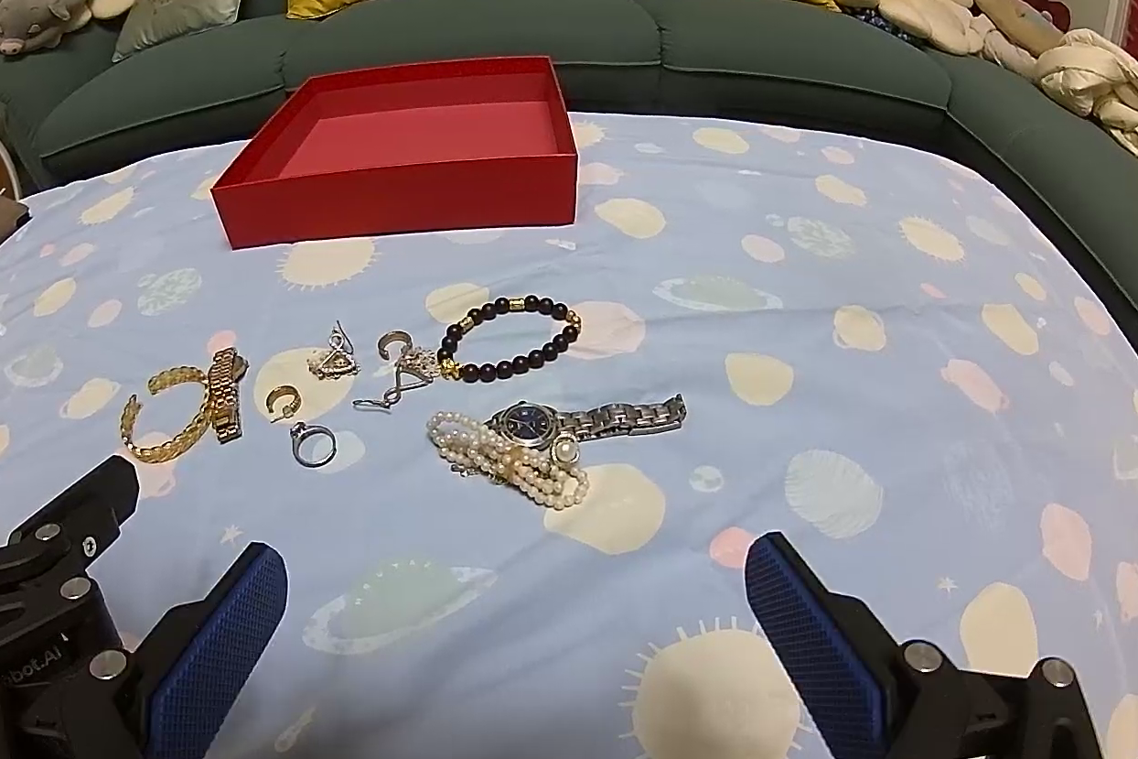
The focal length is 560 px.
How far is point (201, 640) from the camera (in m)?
0.072
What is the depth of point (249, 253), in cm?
35.1
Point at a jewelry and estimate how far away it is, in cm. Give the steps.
Position in the image: (568, 333)
Edges: (438, 360), (576, 313)
Span in pixels = √((576 - 438)² + (360 - 313)²) = 146 px
Real span ≈ 7.5 cm
Distance from the camera = focal length · real span / span in pixels = 560 · 7.5 / 146 = 28.8 cm
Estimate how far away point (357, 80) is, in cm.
48.1
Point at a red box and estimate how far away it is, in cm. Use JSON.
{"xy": [456, 143], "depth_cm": 44.4}
